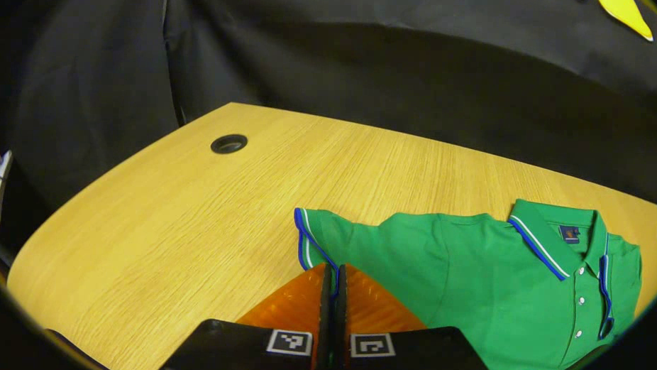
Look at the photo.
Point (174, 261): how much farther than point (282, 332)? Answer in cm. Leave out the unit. 12.6
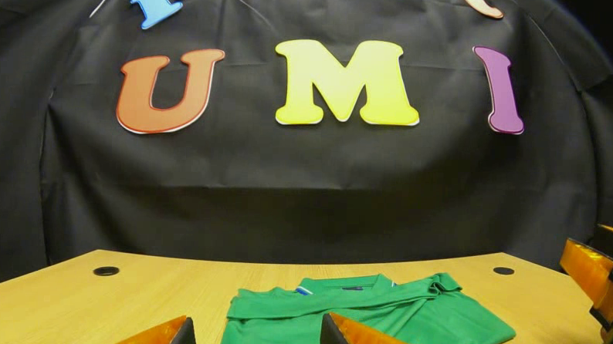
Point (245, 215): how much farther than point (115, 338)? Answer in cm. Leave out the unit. 35.8
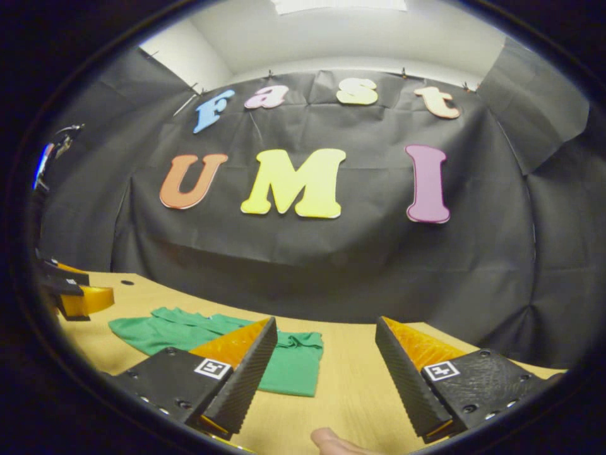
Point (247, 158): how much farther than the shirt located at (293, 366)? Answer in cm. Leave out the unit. 48.3
